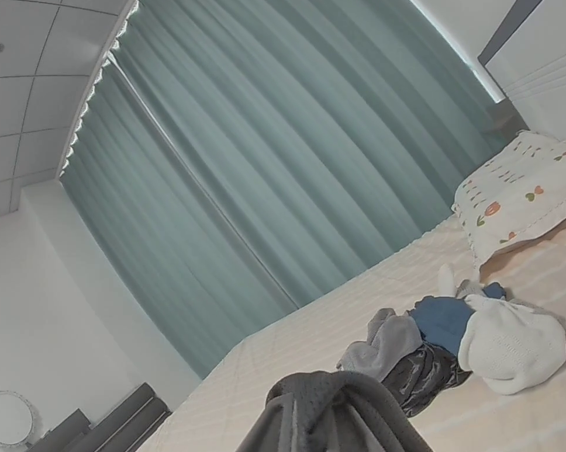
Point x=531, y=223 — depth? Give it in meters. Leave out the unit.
0.553

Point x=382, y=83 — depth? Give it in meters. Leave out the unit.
1.461

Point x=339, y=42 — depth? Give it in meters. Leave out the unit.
1.480

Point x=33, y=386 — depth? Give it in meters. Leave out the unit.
2.070

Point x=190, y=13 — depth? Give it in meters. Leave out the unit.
1.778

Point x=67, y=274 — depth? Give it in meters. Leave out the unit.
2.659

